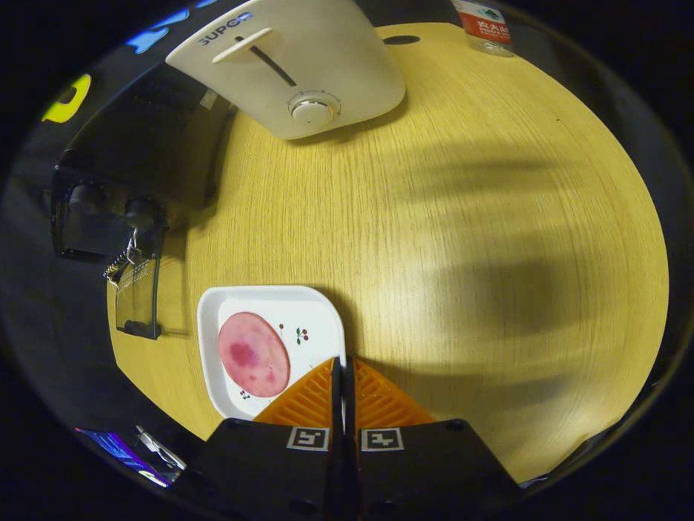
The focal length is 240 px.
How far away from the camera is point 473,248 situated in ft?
0.404

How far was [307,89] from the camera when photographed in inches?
4.51

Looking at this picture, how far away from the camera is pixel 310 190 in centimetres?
17.8

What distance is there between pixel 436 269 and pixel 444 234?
0.079 feet

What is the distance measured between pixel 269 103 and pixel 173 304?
0.932 feet

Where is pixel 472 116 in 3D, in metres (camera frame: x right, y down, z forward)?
(0.098, -0.131, 0.134)

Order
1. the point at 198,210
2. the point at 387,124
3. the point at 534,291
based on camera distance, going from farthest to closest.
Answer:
the point at 198,210
the point at 387,124
the point at 534,291

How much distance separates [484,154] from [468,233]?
0.227ft

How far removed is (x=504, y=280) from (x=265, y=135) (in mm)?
275

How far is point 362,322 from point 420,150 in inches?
5.51

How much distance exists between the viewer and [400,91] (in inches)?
5.19

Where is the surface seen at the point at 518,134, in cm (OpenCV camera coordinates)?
(12.8, -11.0, 11.7)

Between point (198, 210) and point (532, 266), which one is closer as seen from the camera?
point (532, 266)

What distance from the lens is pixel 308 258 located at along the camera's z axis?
167 millimetres

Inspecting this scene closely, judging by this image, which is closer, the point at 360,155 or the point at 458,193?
the point at 458,193

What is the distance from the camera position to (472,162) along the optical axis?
0.427 ft

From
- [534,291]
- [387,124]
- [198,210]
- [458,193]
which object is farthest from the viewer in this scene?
[198,210]

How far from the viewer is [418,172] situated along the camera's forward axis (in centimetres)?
14.5

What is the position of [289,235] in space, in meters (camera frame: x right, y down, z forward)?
(-0.043, -0.022, 0.178)

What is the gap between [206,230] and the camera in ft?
0.762

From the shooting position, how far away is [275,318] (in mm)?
165

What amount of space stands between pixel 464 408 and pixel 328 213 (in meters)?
0.176

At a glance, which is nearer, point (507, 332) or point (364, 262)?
point (507, 332)
